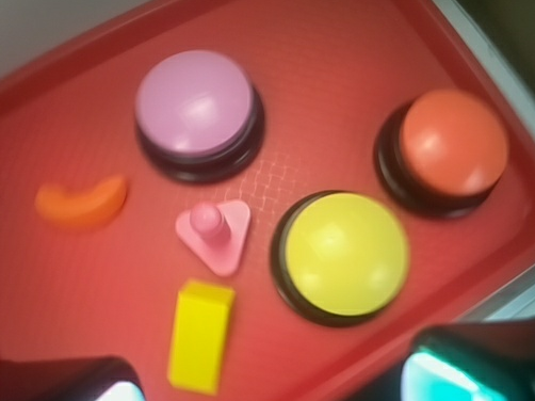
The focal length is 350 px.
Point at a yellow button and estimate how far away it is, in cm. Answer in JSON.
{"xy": [346, 250], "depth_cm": 19.5}
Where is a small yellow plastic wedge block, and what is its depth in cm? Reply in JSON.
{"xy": [205, 305], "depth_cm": 20.2}
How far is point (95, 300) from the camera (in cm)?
22.1
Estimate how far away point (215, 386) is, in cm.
21.5
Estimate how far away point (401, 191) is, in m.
0.227
